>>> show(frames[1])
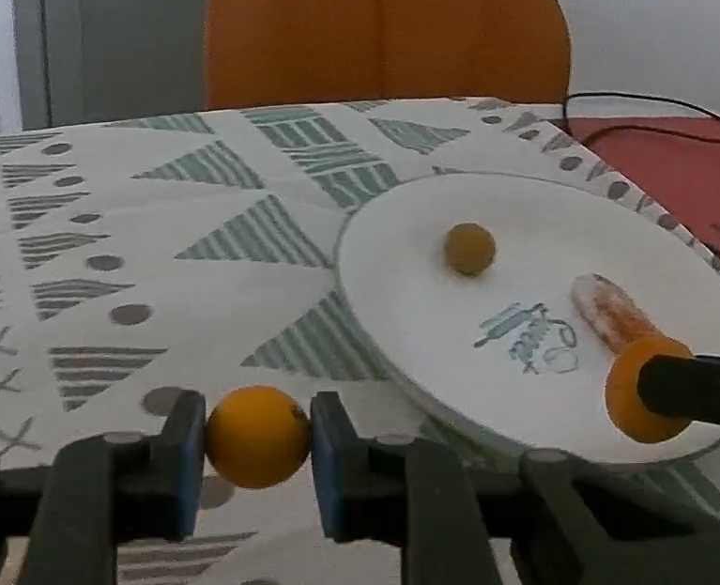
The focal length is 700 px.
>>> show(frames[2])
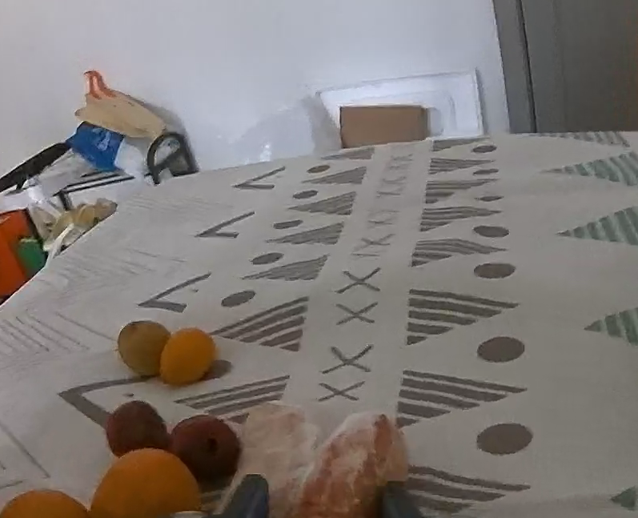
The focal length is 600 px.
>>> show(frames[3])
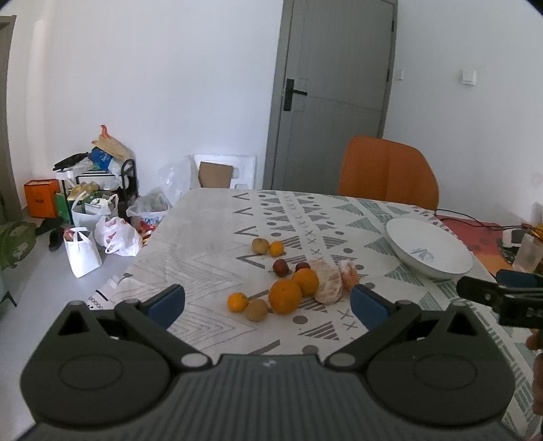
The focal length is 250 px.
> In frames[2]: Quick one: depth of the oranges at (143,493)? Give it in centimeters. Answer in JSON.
{"result_cm": 16.8}
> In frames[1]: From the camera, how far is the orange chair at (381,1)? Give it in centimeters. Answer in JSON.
{"result_cm": 78.6}
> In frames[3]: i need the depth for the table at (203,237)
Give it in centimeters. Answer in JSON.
{"result_cm": 43.4}
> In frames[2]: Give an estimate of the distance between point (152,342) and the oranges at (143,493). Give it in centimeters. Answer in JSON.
{"result_cm": 10.7}
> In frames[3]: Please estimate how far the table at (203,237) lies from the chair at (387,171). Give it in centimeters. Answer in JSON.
{"result_cm": 82.1}
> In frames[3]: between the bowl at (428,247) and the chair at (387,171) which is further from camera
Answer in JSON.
{"result": "chair"}
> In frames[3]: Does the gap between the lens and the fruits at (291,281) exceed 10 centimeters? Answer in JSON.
{"result": true}
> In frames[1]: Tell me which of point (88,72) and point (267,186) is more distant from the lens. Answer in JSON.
{"result": "point (88,72)"}
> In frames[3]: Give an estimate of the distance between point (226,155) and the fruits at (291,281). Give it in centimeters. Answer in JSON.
{"result_cm": 161.8}
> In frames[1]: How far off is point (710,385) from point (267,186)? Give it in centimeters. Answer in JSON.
{"result_cm": 28.8}
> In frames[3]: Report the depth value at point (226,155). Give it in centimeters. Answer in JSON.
{"result_cm": 177.6}
